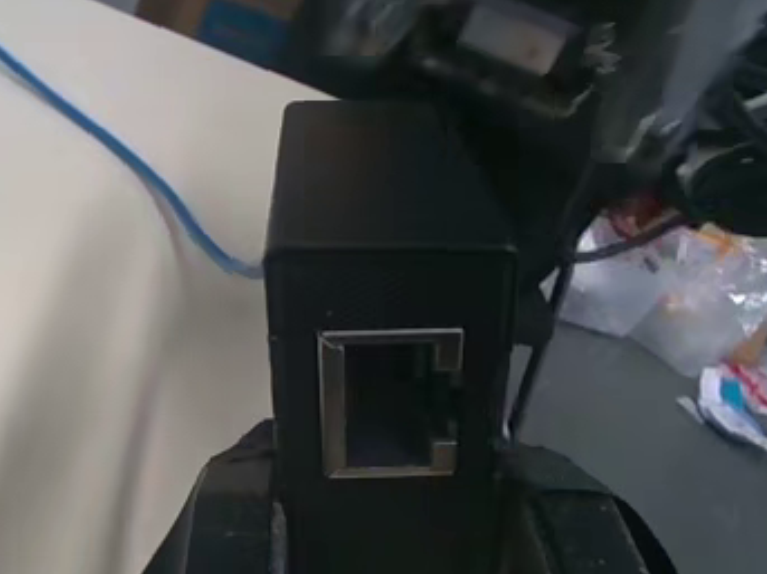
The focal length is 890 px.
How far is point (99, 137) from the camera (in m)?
0.400
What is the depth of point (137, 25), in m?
0.547
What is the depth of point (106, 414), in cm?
25.7
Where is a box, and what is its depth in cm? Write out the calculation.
Location: (383, 269)
Endpoints: (276, 424), (502, 424)
Apparent span = 502 - 276 = 226 px
True span: about 2.0 cm
Depth = focal length * true span / apparent span = 890 * 2.0 / 226 = 7.9 cm
